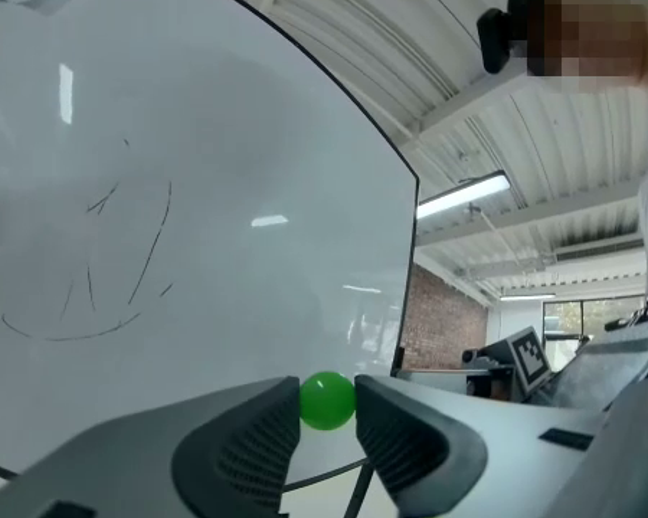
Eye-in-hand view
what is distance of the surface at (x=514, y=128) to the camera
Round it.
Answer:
Approximately 5 feet
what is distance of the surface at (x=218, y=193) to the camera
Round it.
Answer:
Approximately 1 foot
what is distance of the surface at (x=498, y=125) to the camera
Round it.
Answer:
Approximately 5 feet
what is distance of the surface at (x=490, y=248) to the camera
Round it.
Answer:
Approximately 12 feet
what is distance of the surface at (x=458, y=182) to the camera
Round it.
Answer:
Approximately 7 feet
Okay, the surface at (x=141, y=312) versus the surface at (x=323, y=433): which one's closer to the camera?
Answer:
The surface at (x=141, y=312)
